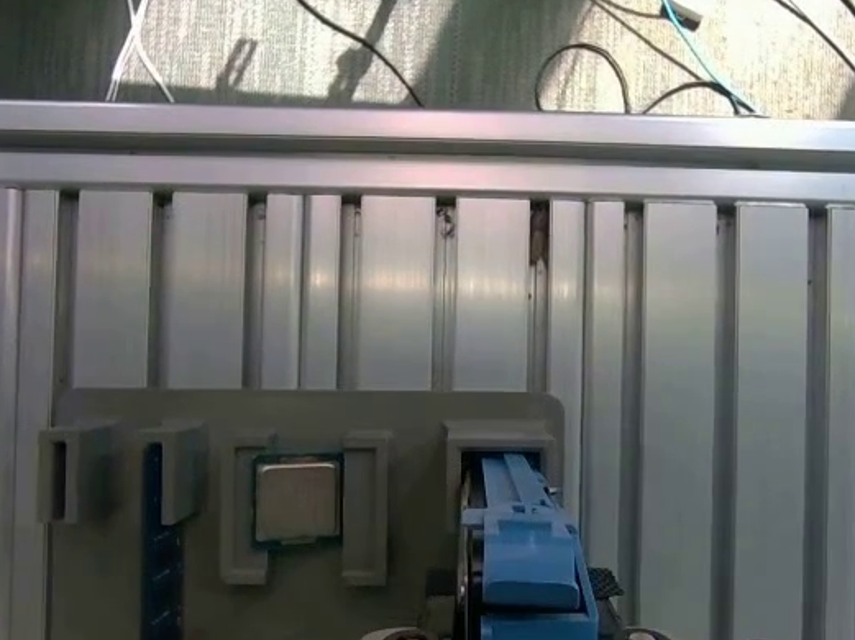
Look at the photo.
| the small square silver chip aperture needed | 3.2 centimetres |
| the slatted metal table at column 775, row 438 to the blue strip at column 158, row 603 straight line | 25.8 centimetres |
| sensor-to-small square silver chip distance | 25.4 centimetres |
